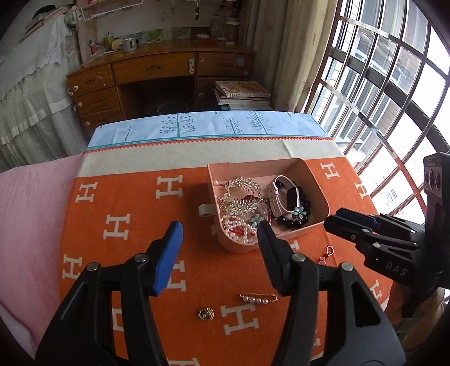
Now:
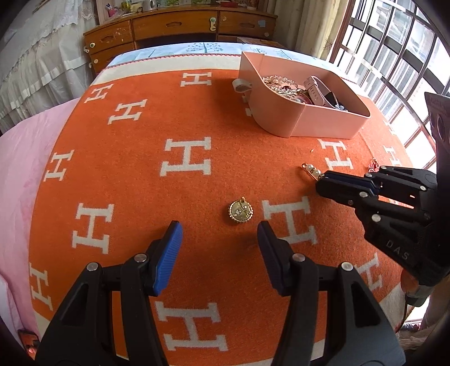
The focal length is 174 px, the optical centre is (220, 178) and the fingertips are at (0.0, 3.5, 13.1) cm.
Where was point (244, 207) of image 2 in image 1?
[208, 313]
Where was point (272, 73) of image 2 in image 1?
[237, 175]
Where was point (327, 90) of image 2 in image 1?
[290, 184]
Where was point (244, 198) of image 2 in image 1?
[208, 308]
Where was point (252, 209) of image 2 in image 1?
[213, 313]
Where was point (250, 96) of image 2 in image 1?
[213, 218]
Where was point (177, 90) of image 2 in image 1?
[154, 204]
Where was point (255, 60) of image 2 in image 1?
[220, 172]
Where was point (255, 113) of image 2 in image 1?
[218, 234]
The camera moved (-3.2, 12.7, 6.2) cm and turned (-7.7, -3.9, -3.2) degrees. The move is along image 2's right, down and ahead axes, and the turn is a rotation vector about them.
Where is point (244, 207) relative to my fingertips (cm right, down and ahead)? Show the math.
Match in image 1: (208, 313)
Lens distortion: too large to triangulate
Depth ≈ 14.0 cm
Right of the camera = (x - centre x) * depth / focal length = (244 - 220) * 14.0 / 174 = 1.9 cm
Down from the camera = (y - centre y) * depth / focal length = (207 - 178) * 14.0 / 174 = 2.3 cm
From the fingertips = (right, down, depth) - fingertips = (1.9, 2.3, 14.0) - (0.0, 3.5, 13.1) = (1.9, -1.2, 0.9) cm
Would the fingertips close on that exact spot? maybe
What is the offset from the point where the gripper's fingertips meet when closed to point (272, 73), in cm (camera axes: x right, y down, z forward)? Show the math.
Match in image 1: (237, 175)
Lens distortion: too large to triangulate
Depth ≈ 23.8 cm
Right of the camera ≈ 8.4 cm
Down from the camera ≈ -17.1 cm
From the fingertips = (right, down, depth) - fingertips = (8.4, -17.1, 23.8) - (0.0, 3.5, 13.1) = (8.4, -20.6, 10.7) cm
Would the fingertips close on that exact spot? no
